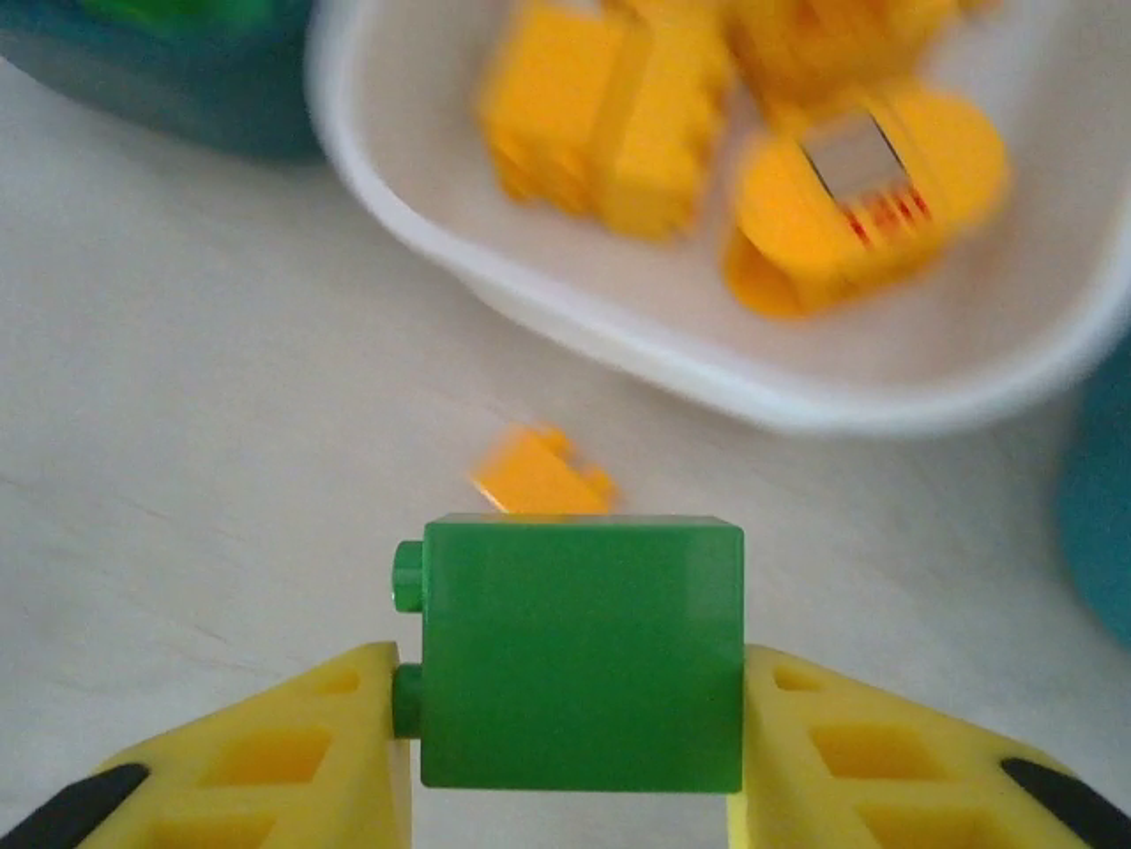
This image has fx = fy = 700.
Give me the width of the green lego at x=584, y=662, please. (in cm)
3.7cm
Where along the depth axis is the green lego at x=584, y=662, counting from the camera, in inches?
3.1in
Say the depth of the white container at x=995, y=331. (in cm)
14.6cm
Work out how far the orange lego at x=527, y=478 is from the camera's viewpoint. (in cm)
17.3cm
